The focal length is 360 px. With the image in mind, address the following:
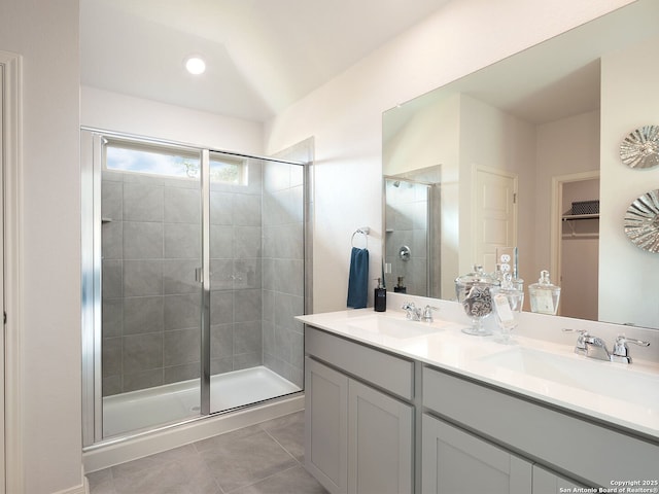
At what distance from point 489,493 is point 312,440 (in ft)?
3.31

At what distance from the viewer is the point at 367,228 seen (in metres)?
2.36

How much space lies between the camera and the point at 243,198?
3229 mm

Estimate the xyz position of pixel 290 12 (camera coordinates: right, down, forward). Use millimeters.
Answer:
(-250, -1518, 2303)

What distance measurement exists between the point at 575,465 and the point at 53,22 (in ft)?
8.64

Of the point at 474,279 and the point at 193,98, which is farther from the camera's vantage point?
the point at 193,98

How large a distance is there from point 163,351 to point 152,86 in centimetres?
221

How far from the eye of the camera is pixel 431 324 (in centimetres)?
181

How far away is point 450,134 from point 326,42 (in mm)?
1153

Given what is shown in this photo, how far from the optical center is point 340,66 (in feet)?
8.32

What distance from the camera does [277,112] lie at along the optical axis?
338 cm

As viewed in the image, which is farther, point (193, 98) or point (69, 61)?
point (193, 98)

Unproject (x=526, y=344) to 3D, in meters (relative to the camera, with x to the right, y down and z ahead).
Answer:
(0.79, 0.39, 1.42)

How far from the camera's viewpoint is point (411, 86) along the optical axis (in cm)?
206

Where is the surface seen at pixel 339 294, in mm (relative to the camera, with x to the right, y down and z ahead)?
(72, 352, 2613)

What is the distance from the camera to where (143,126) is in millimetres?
3090

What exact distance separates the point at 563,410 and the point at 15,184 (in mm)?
2255

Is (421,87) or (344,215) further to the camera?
(344,215)

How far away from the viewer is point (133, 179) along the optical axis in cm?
277

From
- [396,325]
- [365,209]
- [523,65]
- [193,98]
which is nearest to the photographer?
[523,65]

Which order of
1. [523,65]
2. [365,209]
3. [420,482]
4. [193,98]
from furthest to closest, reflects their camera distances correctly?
[193,98] > [365,209] > [523,65] > [420,482]

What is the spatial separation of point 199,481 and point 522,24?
275 cm

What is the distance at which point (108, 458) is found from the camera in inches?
81.1
